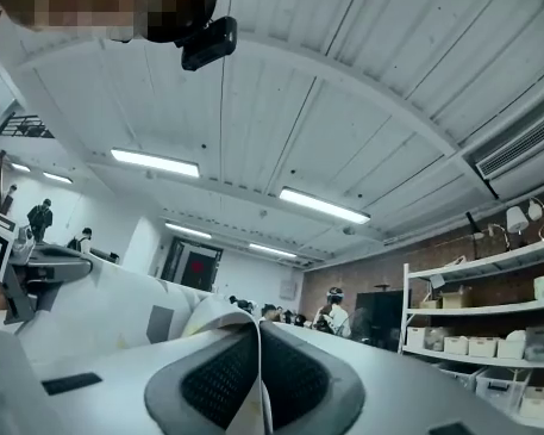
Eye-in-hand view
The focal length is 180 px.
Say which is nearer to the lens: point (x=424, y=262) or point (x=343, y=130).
point (x=343, y=130)
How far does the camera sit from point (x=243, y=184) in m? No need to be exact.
2.7 meters
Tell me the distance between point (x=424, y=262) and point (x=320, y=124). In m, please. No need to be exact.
2.4 meters
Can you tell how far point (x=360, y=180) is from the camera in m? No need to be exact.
2.2 meters
